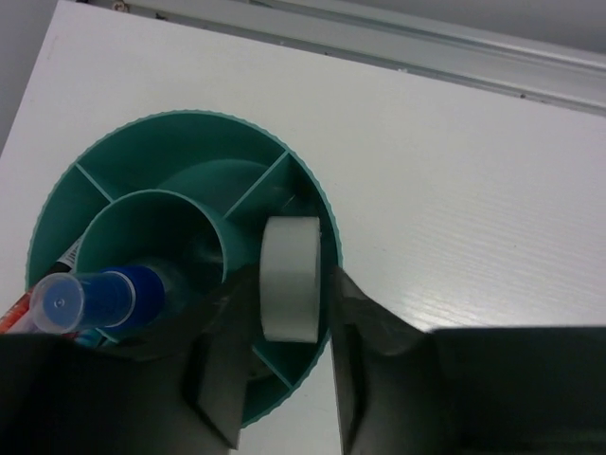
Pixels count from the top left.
If only the right half of the picture were kept, would the blue-capped bottle near x=105, y=297 be cropped out?

yes

Numbering the items starting from the image's right edge, which gets number 1, the blue-capped bottle near x=105, y=297 or the white tape roll?

the white tape roll

Which edge of the photo, right or left, is the round teal tub near x=190, y=137 farther from?

right

